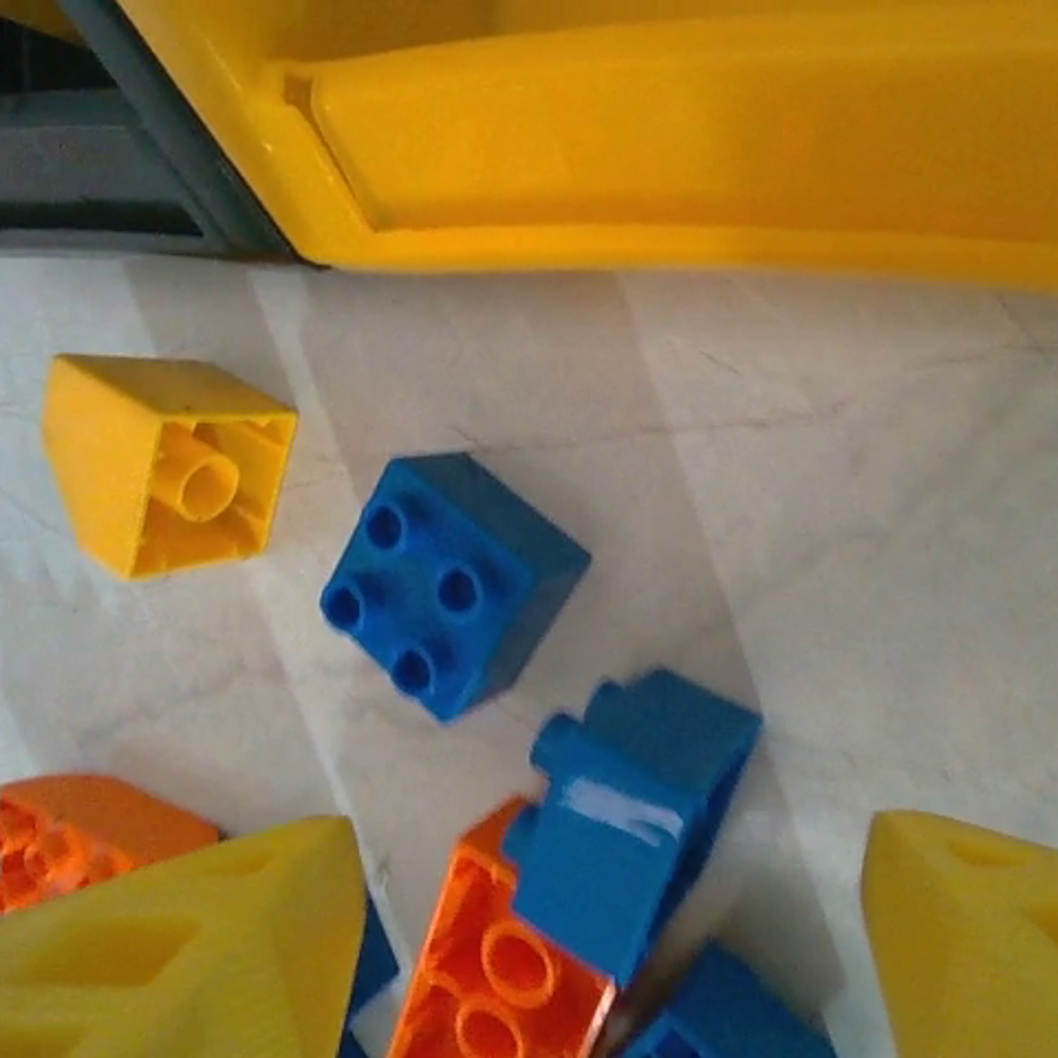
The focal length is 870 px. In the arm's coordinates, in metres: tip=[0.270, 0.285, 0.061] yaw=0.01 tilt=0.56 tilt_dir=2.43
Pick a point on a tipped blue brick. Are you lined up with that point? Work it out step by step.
Tipped blue brick: at (629, 816)
Spot straight below the gripper: (670, 797)
Offset right in the picture ≈ -0.005 m
Offset up in the picture ≈ -0.004 m
Picture right, in the arm's axes = (cos(yaw), sin(yaw)) = (cos(0.01), sin(0.01)) = (1.000, 0.010)
Picture up, in the arm's axes = (-sin(yaw), cos(yaw)) = (-0.010, 1.000)
Move = offset right × picture right + offset up × picture up = -0.005 × (1.000, 0.010) + (-0.004) × (-0.010, 1.000) = (-0.005, -0.004) m
Goal = tip + move = (0.270, 0.285) + (-0.005, -0.004) = (0.265, 0.281) m
Length of the move = √((-0.005)² + (-0.004)²) = 0.006 m
Lined up (within 0.02 m)? 0.006 < 0.02, so yes
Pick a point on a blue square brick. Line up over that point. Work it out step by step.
Blue square brick: at (450, 583)
Spot straight below the gripper: (670, 797)
Offset right in the picture ≈ -0.038 m
Offset up in the picture ≈ 0.023 m
Picture right, in the arm's axes = (cos(yaw), sin(yaw)) = (cos(0.01), sin(0.01)) = (1.000, 0.010)
Picture up, in the arm's axes = (-sin(yaw), cos(yaw)) = (-0.010, 1.000)
Move = offset right × picture right + offset up × picture up = -0.038 × (1.000, 0.010) + 0.023 × (-0.010, 1.000) = (-0.038, 0.023) m
Goal = tip + move = (0.270, 0.285) + (-0.038, 0.023) = (0.232, 0.308) m
Length of the move = √((-0.038)² + 0.023²) = 0.044 m
Already lined up (within 0.02 m)? 0.044 ≥ 0.02, so no
